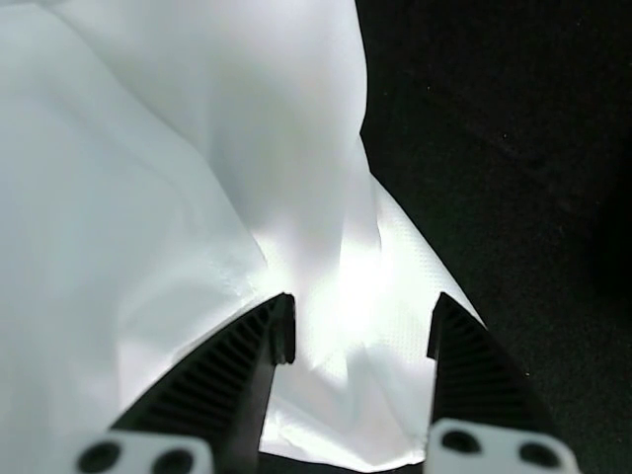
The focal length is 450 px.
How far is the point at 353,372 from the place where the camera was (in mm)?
162

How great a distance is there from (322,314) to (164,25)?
116 mm

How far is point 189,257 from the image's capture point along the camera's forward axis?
16.0 centimetres

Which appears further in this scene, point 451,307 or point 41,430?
point 41,430

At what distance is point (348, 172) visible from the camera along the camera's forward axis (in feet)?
0.53

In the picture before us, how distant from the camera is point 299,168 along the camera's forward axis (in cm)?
15.7

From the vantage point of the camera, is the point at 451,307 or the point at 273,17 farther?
the point at 273,17

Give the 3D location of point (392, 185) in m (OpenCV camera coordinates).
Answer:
(0.031, -0.017, 0.171)

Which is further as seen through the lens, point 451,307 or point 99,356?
point 99,356

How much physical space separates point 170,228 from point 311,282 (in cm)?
5.4

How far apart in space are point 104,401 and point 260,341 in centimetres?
8.1

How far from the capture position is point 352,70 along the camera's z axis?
0.16m

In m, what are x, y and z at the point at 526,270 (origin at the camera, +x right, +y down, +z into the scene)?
(0.086, 0.016, 0.180)

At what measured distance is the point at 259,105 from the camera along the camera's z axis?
155 mm

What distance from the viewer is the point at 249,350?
4.15 inches

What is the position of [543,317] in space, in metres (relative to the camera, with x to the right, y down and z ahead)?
(0.094, 0.035, 0.182)

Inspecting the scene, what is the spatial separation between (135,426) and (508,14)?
0.602 ft

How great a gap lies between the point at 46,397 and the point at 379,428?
0.12 m

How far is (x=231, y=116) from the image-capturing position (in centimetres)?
15.6

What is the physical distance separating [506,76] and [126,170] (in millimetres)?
146

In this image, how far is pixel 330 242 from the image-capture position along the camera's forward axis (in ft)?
0.52
